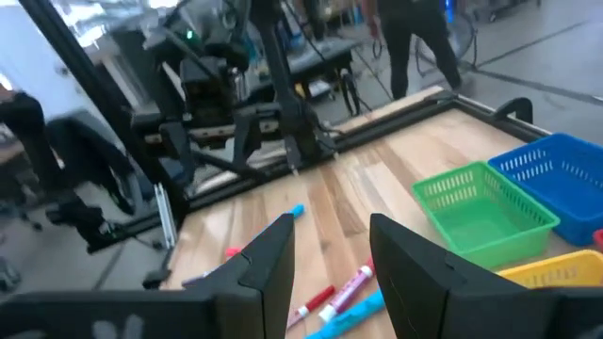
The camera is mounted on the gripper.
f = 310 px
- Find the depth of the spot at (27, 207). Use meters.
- about 3.345 meters
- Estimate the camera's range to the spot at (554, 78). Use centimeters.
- about 233.8 centimeters
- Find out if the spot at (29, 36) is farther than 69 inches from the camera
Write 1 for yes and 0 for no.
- 1
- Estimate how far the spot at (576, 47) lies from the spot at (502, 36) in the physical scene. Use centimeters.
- about 92.4 centimeters
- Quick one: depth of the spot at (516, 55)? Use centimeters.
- about 292.2 centimeters
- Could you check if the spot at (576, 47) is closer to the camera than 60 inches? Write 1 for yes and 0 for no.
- 0
